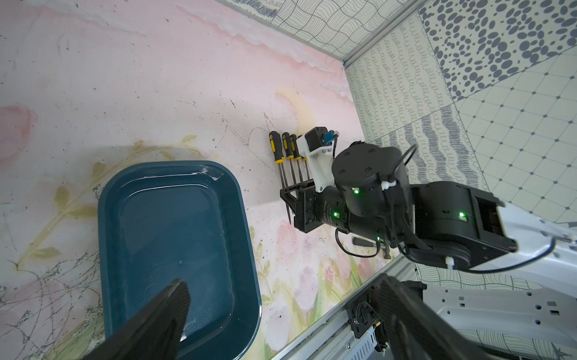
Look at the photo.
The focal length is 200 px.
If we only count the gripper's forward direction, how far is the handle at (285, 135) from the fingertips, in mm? The approach-axis offset between the TCP and the handle at (285, 135) is 409 millimetres.
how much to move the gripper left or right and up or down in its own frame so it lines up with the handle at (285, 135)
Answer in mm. The alignment correction needed for the handle at (285, 135) in the gripper frame is 3 millimetres right and 51 millimetres down.
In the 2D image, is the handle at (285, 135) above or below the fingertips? In the 2D image, the handle at (285, 135) is above the fingertips.
